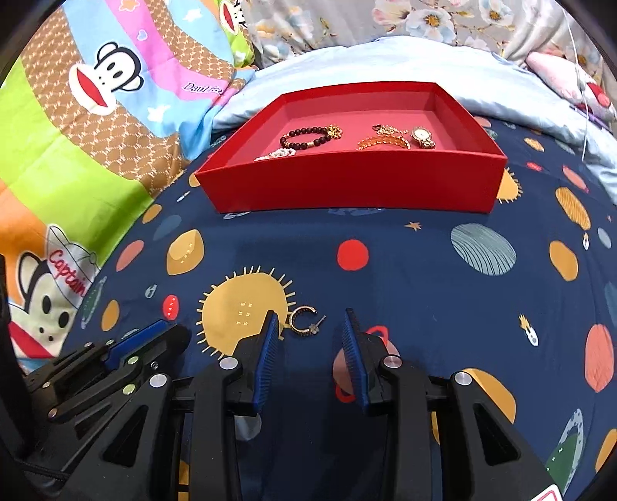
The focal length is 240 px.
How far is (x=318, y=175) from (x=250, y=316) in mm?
103

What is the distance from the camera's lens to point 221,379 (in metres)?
0.067

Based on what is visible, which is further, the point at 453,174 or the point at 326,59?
the point at 326,59

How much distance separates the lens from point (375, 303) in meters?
0.127

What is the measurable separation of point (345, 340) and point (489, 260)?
0.337 ft

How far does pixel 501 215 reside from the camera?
13.7cm

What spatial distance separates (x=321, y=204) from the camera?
0.177m

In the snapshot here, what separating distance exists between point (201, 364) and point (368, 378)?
107 mm

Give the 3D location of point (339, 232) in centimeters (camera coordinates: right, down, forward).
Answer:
(2.0, -1.8, 15.9)

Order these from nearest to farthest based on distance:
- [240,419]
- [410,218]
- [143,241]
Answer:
[240,419] → [410,218] → [143,241]

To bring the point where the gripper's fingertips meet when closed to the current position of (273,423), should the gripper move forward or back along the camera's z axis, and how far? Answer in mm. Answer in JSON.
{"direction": "back", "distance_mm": 30}

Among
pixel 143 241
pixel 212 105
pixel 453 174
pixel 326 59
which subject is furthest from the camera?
pixel 326 59

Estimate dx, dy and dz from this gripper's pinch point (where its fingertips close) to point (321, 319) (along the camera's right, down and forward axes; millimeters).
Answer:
(5, -3, 1)

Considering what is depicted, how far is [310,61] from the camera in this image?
0.654 metres

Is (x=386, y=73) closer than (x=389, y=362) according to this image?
No

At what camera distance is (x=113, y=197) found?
25.3cm

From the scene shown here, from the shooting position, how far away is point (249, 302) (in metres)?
0.149

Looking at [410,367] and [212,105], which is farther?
[212,105]

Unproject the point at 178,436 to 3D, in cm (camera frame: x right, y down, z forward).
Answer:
(-4.3, 5.8, 5.3)

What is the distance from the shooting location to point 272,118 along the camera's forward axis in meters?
0.291

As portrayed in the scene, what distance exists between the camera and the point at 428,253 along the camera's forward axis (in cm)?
13.2

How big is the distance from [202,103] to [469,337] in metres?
0.561

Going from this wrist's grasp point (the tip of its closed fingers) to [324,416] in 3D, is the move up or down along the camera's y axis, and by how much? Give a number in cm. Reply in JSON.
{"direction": "down", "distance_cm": 4.0}

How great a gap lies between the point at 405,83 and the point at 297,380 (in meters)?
0.370

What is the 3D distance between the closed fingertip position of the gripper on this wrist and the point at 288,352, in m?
0.020

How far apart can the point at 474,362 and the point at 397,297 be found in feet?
0.189

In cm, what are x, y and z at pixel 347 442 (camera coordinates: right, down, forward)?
(1.7, 8.6, 8.7)
